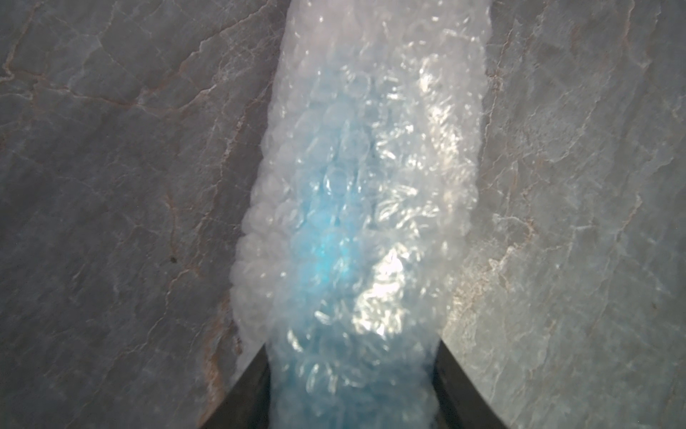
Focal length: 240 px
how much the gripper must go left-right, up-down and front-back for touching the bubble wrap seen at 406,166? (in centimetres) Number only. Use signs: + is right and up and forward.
(+1.6, +6.9, +0.0)
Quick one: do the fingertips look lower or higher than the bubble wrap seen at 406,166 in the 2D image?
lower
